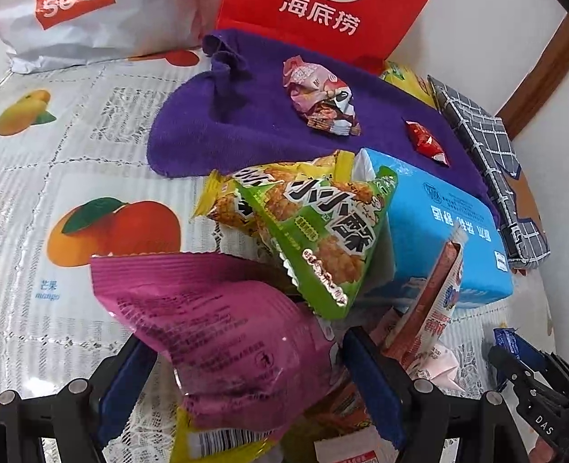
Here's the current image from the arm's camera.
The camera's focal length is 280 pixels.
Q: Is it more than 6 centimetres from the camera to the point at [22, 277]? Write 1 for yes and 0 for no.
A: 1
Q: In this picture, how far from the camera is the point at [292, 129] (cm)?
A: 23.0
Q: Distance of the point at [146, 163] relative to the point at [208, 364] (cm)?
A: 14.5
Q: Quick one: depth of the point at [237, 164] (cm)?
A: 16.8
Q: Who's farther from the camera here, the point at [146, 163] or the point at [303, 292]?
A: point at [146, 163]
